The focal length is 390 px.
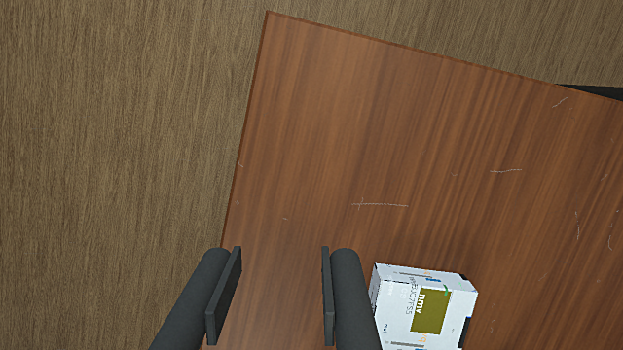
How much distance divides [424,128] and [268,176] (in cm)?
10.0

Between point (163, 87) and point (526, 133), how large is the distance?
99.0 cm

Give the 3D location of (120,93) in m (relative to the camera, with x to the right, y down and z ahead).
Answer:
(-0.511, -0.217, 1.055)

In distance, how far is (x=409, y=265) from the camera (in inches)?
10.34

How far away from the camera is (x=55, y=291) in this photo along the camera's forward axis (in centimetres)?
120.1

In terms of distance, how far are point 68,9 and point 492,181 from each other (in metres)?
1.129

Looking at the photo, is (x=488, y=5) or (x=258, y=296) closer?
(x=258, y=296)

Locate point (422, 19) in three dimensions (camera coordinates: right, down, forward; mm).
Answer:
(289, -402, 1023)

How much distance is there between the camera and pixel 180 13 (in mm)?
1007

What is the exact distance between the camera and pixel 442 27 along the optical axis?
1.029m

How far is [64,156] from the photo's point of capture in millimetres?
1095

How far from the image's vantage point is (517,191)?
25.1 centimetres

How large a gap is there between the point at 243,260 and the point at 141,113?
0.938 metres

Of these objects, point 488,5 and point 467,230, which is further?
point 488,5

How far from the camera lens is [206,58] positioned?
103.7 cm

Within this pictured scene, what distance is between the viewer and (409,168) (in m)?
0.246

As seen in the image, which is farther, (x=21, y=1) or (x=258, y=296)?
(x=21, y=1)

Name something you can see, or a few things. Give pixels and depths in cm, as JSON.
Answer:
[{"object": "box", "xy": [421, 307], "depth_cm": 24.3}]
